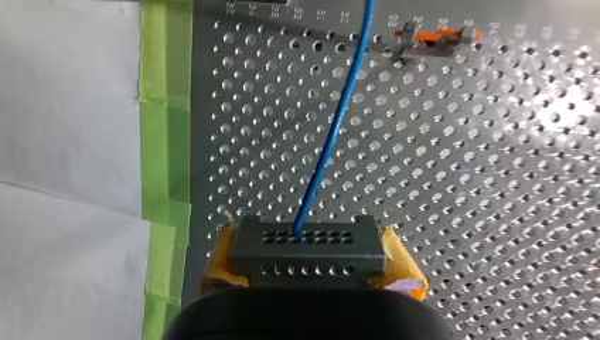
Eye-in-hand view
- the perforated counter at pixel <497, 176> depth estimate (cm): 36.8
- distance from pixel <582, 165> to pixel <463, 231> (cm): 10.9
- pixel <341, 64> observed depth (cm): 36.8
